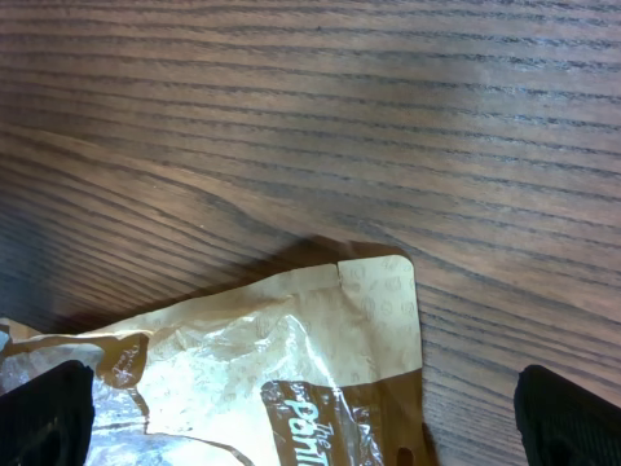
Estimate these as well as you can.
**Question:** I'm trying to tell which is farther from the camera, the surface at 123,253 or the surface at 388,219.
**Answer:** surface at 123,253

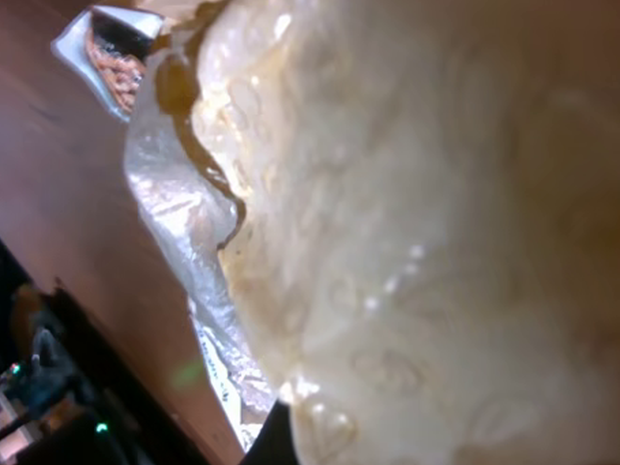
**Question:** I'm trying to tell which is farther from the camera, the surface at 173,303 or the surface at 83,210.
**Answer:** surface at 83,210

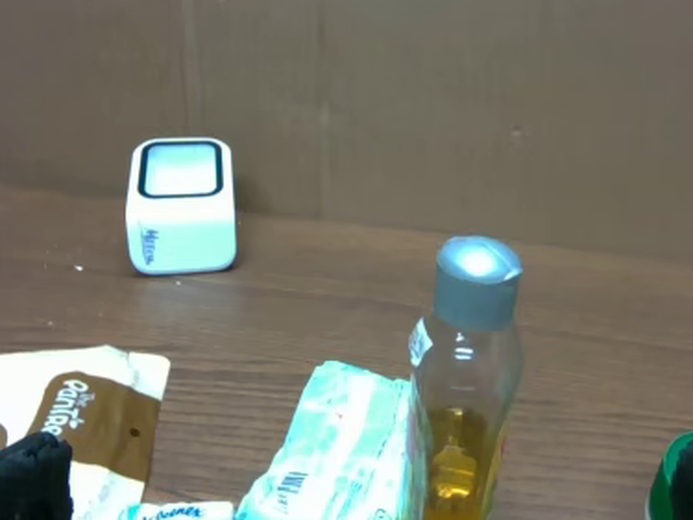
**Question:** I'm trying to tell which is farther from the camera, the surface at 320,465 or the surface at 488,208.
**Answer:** surface at 488,208

